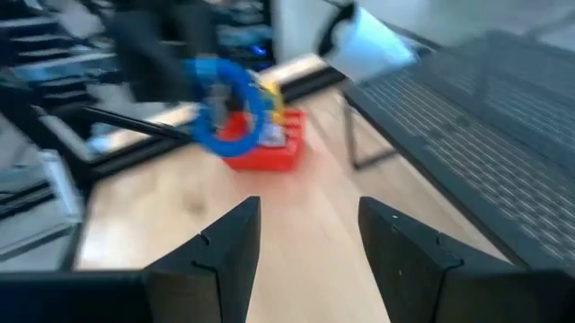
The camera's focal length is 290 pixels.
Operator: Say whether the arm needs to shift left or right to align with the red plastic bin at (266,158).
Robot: Left
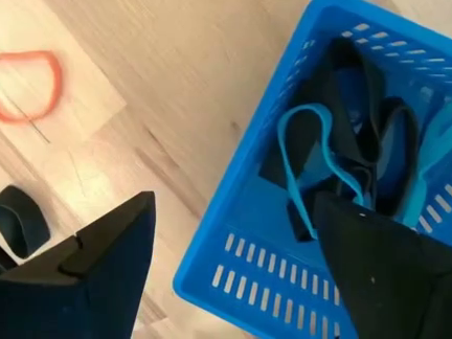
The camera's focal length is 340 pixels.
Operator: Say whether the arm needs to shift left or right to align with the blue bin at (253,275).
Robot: Right
